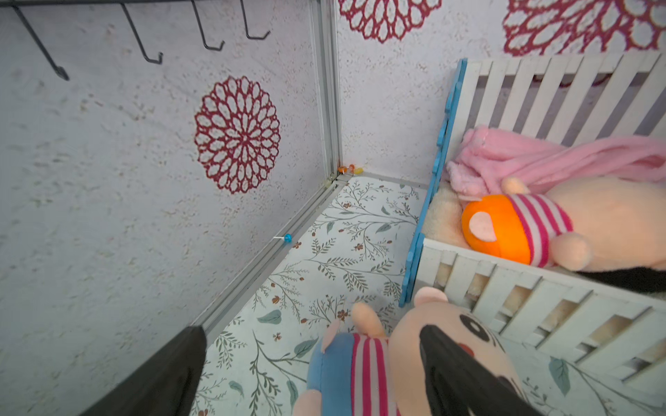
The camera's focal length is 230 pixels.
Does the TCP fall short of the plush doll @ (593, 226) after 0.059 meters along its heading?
Yes.
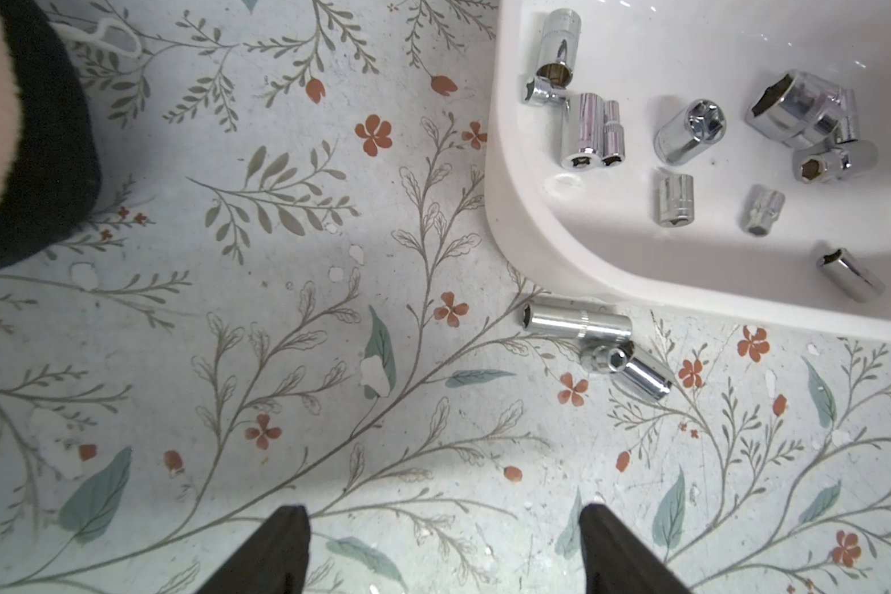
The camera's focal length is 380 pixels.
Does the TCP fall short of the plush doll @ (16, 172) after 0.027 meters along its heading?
Yes.
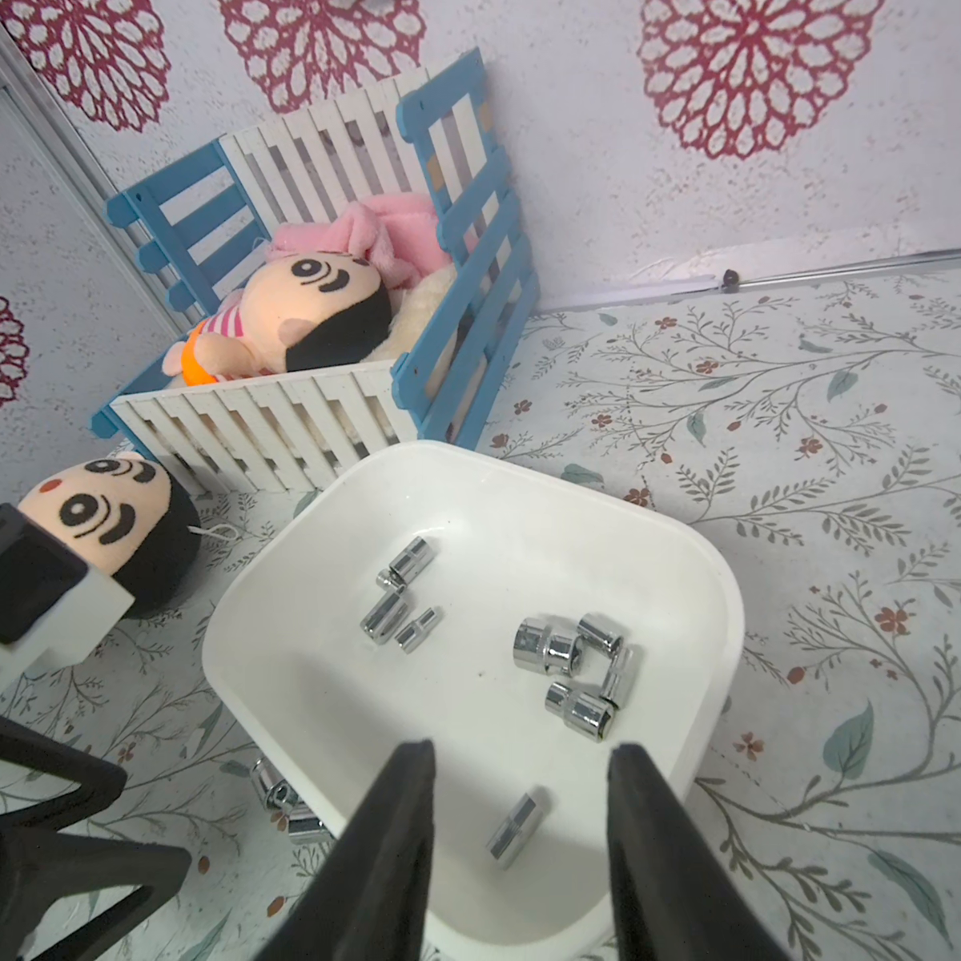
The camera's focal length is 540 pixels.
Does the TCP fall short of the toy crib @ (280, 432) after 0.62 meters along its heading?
No.
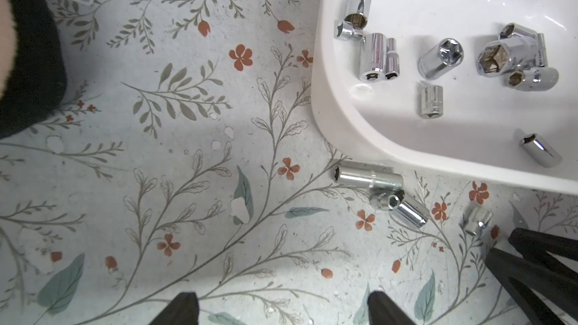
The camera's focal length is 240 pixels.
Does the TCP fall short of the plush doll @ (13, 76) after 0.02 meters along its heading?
Yes.
